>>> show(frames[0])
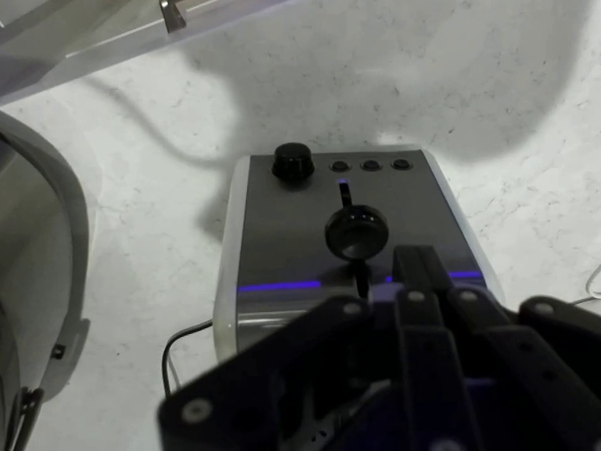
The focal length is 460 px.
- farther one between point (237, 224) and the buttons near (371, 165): the buttons near (371, 165)
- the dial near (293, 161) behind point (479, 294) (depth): 7.0 inches
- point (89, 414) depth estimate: 22.7 inches
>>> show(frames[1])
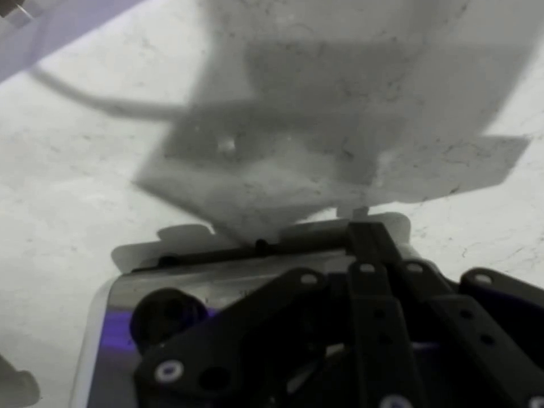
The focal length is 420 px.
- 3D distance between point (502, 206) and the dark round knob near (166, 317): 6.5 inches
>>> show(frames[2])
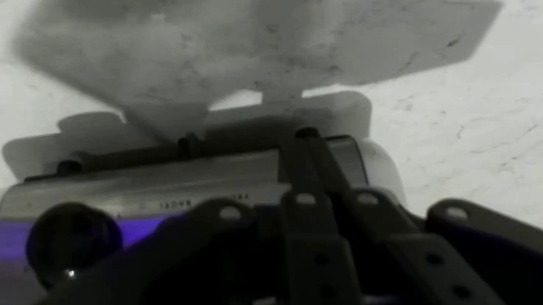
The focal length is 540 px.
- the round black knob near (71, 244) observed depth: 6.2 inches
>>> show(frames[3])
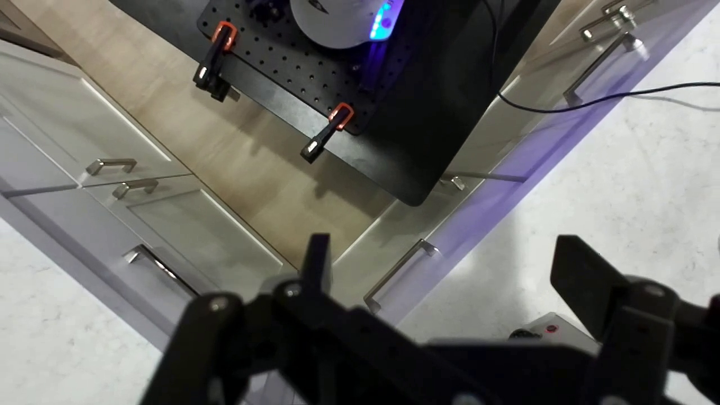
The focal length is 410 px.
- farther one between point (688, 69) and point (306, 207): point (306, 207)
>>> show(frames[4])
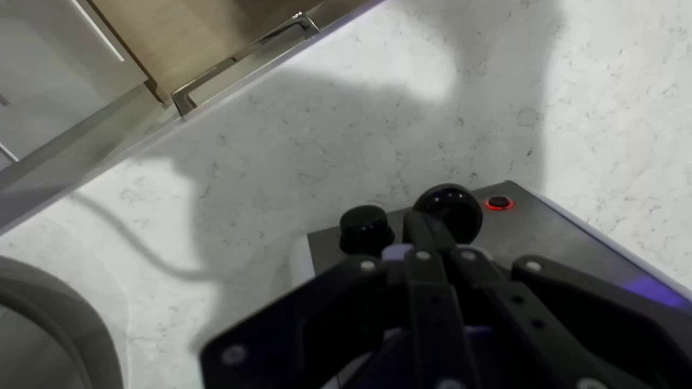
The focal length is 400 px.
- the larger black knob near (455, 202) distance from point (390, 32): 4.1 inches
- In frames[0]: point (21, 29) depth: 22.6 inches
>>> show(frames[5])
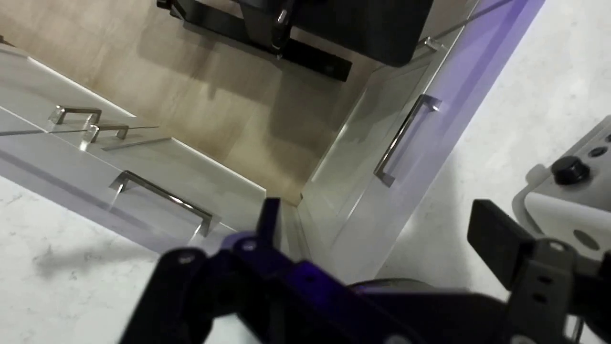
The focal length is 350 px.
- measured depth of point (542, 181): 15.2 inches
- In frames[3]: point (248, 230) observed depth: 50.9 inches
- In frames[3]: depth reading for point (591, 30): 37.5 inches
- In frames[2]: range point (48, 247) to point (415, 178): 7.7 inches
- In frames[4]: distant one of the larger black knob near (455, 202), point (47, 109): point (47, 109)
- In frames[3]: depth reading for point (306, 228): 56.7 inches
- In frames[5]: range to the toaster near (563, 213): 12.3 inches
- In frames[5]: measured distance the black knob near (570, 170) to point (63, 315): 19.6 inches
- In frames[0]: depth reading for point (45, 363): 15.4 inches
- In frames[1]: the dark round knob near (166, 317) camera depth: 6.5 inches
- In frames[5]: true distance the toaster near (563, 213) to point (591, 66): 7.1 inches
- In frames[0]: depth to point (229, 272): 9.8 inches
